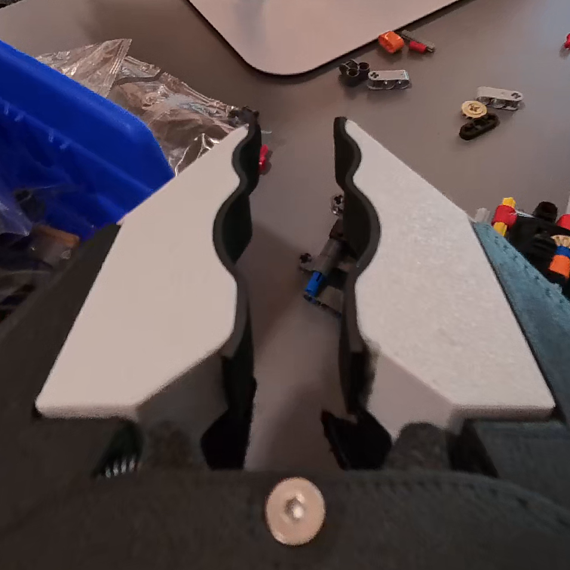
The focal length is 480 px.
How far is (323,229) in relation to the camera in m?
0.221

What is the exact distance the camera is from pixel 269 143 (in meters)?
0.243

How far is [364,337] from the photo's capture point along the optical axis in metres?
0.075

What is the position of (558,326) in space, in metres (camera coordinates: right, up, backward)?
(0.042, -0.005, -0.075)

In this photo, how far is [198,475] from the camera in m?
0.058

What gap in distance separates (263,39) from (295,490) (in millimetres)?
276

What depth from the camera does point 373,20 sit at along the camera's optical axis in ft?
0.902

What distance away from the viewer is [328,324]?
0.203 metres

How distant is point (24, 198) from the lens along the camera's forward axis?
0.157 meters

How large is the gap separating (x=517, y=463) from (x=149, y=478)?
1.66 inches

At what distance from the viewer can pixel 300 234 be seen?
0.724 ft

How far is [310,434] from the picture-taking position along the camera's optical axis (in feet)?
0.617

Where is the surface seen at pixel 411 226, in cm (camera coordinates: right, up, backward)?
(2.5, 1.2, -9.2)

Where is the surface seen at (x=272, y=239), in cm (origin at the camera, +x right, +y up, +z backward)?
(-0.5, 2.2, -22.0)
